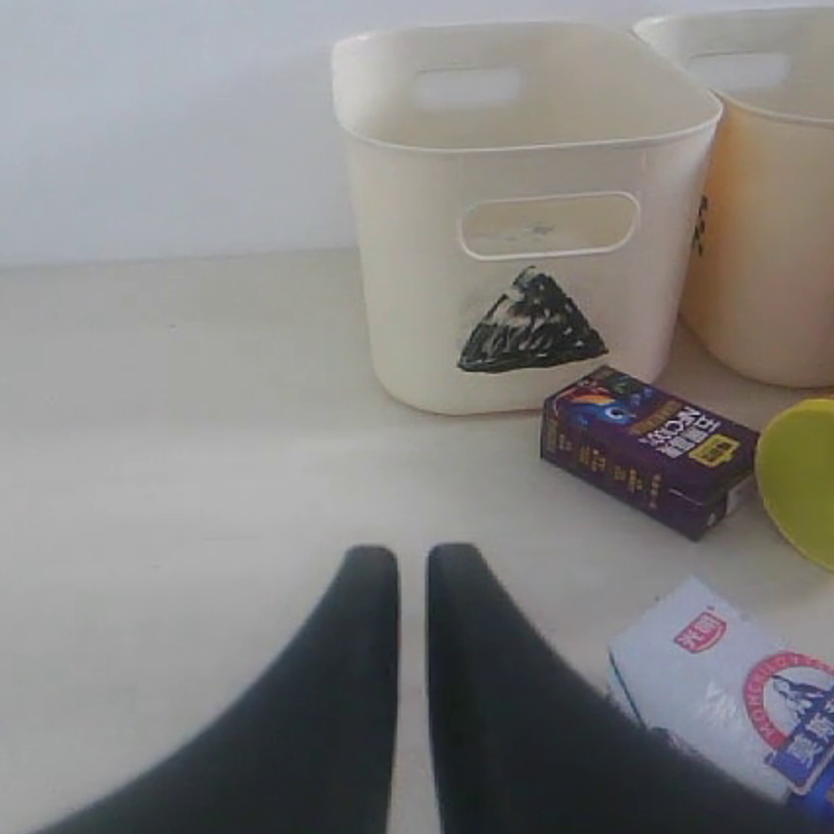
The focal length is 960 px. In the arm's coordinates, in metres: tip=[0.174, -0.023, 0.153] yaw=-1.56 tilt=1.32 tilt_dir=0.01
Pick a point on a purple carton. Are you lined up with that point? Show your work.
Purple carton: at (660, 453)
Spot straight below the gripper: below the picture
Gap right in the picture ≈ 0.100 m
Gap up in the picture ≈ 0.234 m
Picture right, in the arm's axes = (cos(yaw), sin(yaw)) = (cos(-1.56), sin(-1.56)) = (0.011, -1.000)
Picture up, in the arm's axes = (-sin(yaw), cos(yaw)) = (1.000, 0.011)
Move = gap right × picture right + gap up × picture up = 0.100 × (0.011, -1.000) + 0.234 × (1.000, 0.011) = (0.235, -0.097) m
Goal = tip + move = (0.174, -0.023) + (0.235, -0.097) = (0.409, -0.120) m
Distance to move = √(0.235² + (-0.097)²) = 0.254 m
Lined up (within 0.02 m)? 0.254 ≥ 0.02, so no
